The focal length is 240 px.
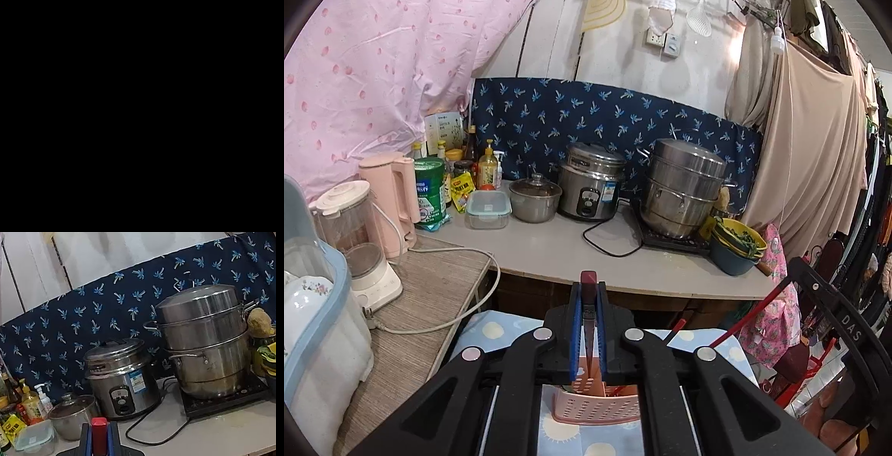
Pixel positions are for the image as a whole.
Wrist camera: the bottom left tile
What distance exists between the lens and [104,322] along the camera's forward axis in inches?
41.54

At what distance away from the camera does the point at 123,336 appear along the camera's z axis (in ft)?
3.492

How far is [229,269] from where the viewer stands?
983 mm

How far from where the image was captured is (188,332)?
0.680 metres

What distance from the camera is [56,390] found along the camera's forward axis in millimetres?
1201

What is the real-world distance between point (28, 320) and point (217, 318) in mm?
854

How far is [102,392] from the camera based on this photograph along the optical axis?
829 millimetres

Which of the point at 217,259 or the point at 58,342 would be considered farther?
the point at 58,342

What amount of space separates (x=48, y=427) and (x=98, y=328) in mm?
477

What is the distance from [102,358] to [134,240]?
24.52 inches

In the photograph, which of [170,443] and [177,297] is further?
[177,297]

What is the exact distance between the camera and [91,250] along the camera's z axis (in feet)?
3.637

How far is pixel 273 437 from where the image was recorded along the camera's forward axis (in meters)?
0.511

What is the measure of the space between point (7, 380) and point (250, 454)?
991 mm

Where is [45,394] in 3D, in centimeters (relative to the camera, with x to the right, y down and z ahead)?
(-48.1, 26.0, 119.0)

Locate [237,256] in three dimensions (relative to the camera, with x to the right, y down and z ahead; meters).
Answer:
(0.443, -0.389, 0.959)

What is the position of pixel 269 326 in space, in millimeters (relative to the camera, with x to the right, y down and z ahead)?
(474, -74, 782)

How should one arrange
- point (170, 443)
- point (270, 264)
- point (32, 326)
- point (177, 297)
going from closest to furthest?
1. point (170, 443)
2. point (177, 297)
3. point (270, 264)
4. point (32, 326)

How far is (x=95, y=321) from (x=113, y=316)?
8.2 cm

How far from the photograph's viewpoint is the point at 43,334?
1.092 metres

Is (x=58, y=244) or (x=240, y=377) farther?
(x=58, y=244)

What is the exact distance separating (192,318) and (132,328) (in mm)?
427

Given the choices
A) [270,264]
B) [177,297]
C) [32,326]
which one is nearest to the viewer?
[177,297]
